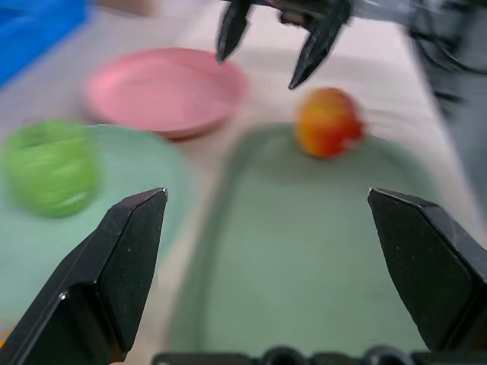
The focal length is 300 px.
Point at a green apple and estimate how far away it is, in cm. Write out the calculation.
Position in the image: (49, 161)
Endpoints: (42, 122), (60, 216)
Size in the image = √((60 − 42)² + (216 − 122)²) = 96 px
Actual size ≈ 7.5 cm
Distance from the camera = focal length × actual size ÷ size in the image = 300 × 7.5 ÷ 96 = 23.4 cm
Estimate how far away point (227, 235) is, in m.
0.24
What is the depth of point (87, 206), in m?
0.25
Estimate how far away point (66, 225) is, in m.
0.24
